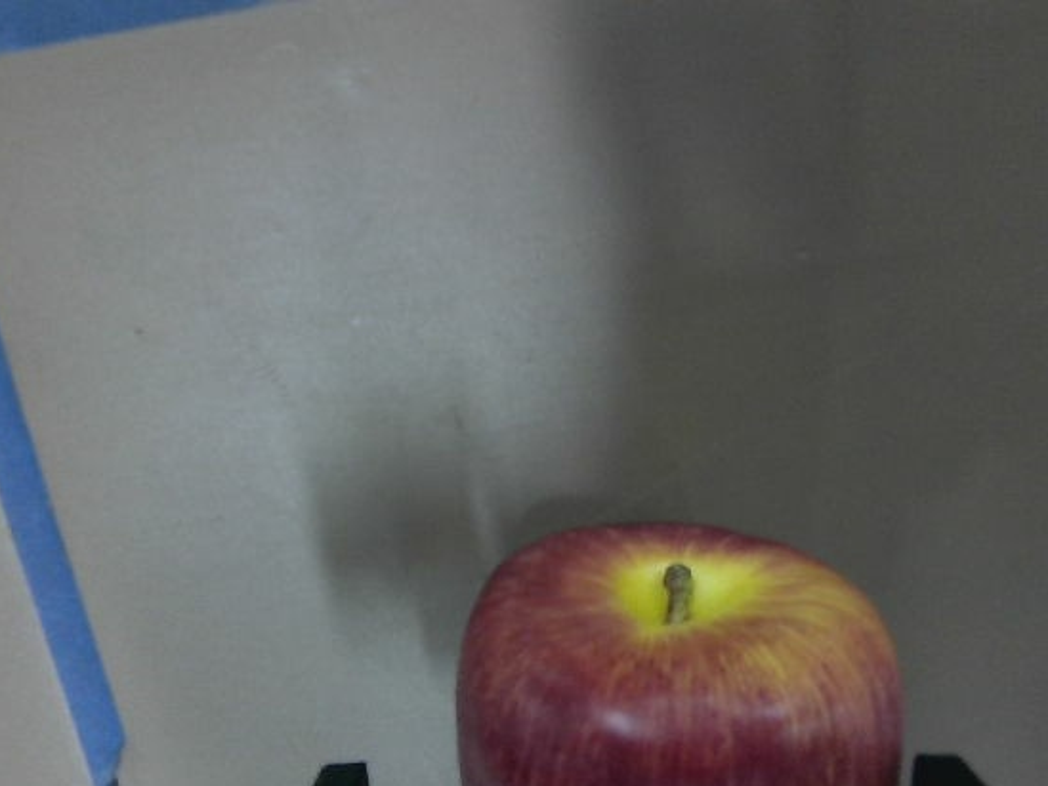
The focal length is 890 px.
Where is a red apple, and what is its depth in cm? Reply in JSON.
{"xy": [678, 697], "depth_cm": 12.3}
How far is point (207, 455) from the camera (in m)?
0.179
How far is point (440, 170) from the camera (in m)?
0.167
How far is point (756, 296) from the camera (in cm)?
17.5
